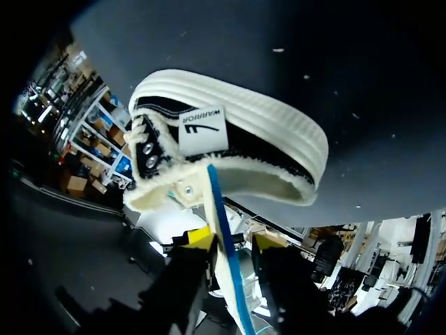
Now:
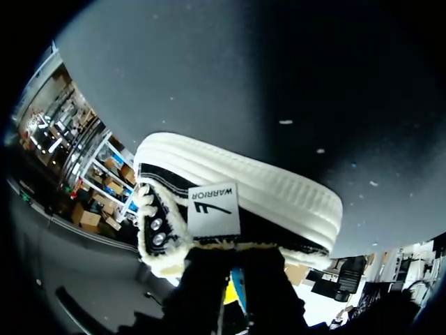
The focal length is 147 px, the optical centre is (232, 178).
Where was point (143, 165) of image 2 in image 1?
[140, 99]
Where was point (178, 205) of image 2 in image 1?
[170, 127]
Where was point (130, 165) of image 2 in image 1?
[119, 125]
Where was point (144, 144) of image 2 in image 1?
[143, 82]
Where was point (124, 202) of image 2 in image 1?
[111, 163]
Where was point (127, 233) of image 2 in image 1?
[113, 196]
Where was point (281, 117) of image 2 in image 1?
[275, 46]
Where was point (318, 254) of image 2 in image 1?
[303, 178]
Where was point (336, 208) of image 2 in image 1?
[321, 140]
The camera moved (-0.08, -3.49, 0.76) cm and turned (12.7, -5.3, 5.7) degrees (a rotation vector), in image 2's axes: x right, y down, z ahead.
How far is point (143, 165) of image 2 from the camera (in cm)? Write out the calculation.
Same point in image 1: (140, 99)
Lens distortion: too large to triangulate
Depth by eye ≈ 14.1 cm
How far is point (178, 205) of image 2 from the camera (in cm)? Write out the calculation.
Same point in image 1: (170, 127)
Lens distortion: too large to triangulate
Depth by eye ≈ 11.3 cm
